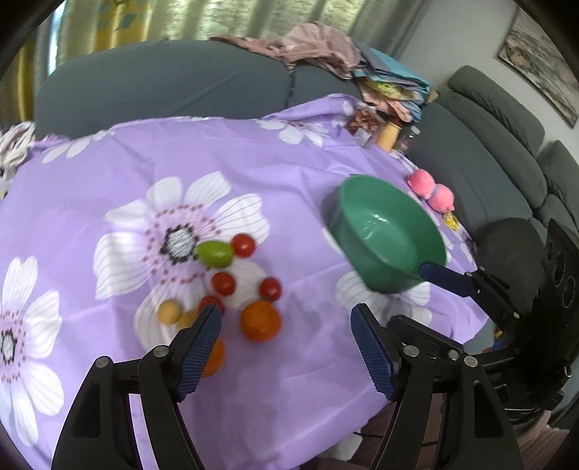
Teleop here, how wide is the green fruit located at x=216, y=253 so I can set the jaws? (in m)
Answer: 0.031 m
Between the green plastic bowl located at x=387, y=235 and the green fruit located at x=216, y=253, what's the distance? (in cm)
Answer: 30.9 cm
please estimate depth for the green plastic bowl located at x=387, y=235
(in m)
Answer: 0.393 m
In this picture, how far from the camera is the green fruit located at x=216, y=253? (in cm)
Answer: 24.1 cm
